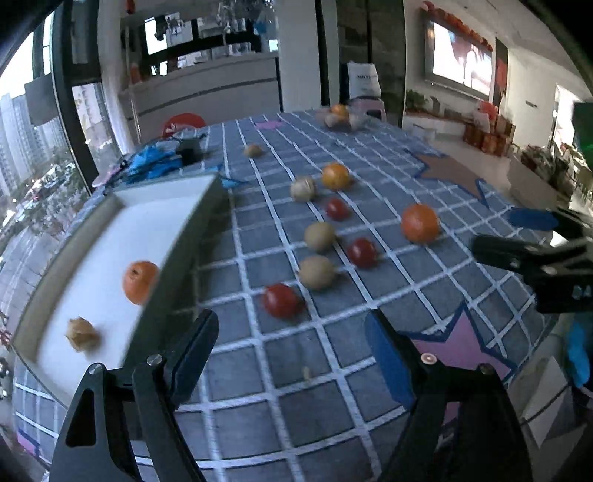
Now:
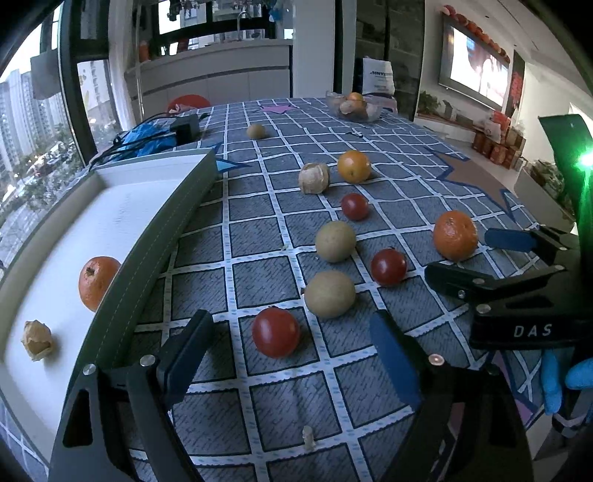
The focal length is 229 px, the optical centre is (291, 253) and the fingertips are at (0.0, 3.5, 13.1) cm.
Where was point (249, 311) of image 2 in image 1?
[259, 289]
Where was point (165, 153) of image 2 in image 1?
[175, 176]
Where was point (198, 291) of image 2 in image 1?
[219, 280]
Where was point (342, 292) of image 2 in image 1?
[324, 271]
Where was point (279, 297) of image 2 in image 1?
[281, 279]
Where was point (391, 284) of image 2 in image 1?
[365, 265]
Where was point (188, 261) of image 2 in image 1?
[209, 260]
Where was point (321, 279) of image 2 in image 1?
[308, 262]
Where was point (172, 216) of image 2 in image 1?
[193, 228]
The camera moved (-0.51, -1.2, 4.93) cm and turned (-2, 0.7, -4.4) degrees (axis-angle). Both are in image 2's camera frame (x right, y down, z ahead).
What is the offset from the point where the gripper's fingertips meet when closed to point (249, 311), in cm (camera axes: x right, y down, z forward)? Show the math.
In image 1: (259, 289)
Lens distortion: small
Corrected for the turn = (259, 289) rotated by (2, -0.7, 4.4) degrees = (254, 278)
Shift in y = 278 - 311 = -33 px
Pixels from centre = 278 - 253 = 25 px
Depth = (focal length × move down - pixels from centre × move ahead) / shift = (229 × (-1.2) - 25 × 4.93) / (-33) = (-274.8 - 123.25) / (-33) = -398.05 / (-33) = 12.1 cm
Right of the camera ≈ -2.3 cm
Down from the camera ≈ 3.2 cm
Offset = (right, down, depth) - fingertips = (-2.3, 3.2, 12.1) - (0.0, 3.5, 13.1) = (-2.3, -0.3, -1.0) cm
Between the fingers? maybe
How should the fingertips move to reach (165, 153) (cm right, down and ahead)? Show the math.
In image 1: (175, 176)
Lens distortion: too large to triangulate
Estimated depth ≈ 21.3 cm
Right of the camera ≈ -14.3 cm
Down from the camera ≈ -11.3 cm
Offset = (right, down, depth) - fingertips = (-14.3, -11.3, 21.3) - (0.0, 3.5, 13.1) = (-14.3, -14.8, 8.2) cm
Between the fingers? no
